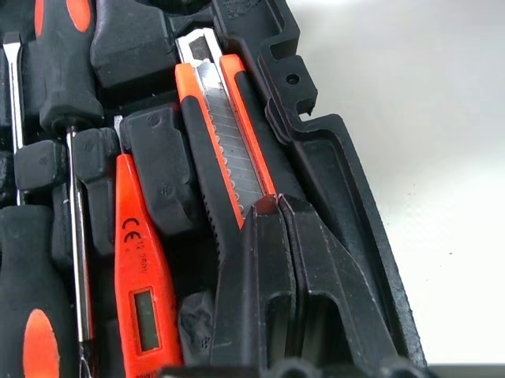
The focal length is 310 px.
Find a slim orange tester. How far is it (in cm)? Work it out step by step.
Location: (138, 276)
Endpoints: (114, 267), (166, 261)
Span in pixels = sqrt((166 - 114)**2 + (267 - 261)**2) = 52 px
Real span ~ 1.6 cm
Depth = focal length * real span / span in pixels = 310 * 1.6 / 52 = 9.5 cm
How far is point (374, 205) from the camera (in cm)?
9.3
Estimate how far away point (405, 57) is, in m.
0.14
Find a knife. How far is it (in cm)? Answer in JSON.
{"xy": [225, 133], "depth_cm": 11.6}
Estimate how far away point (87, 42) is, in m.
0.14
